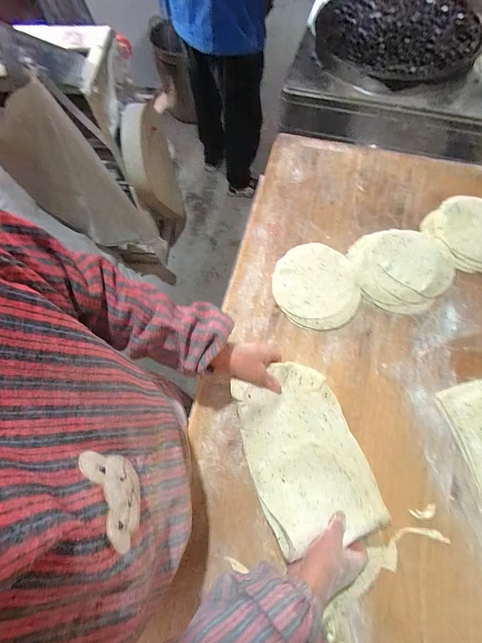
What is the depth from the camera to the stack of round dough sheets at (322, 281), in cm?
55.0
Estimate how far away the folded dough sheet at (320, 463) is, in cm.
43.1
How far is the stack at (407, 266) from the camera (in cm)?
55.6
